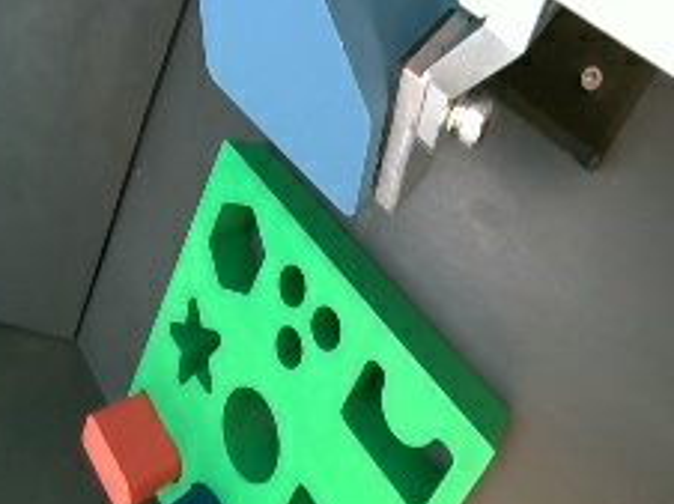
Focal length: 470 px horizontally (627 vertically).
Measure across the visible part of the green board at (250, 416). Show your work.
Real size ≈ 24.3 cm
Opposite edges: (161, 496), (394, 287)
Size in the image = √((394 − 161)² + (496 − 287)²) = 313 px
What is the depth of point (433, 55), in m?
0.112
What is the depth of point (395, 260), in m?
0.325
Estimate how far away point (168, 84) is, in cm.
45.4
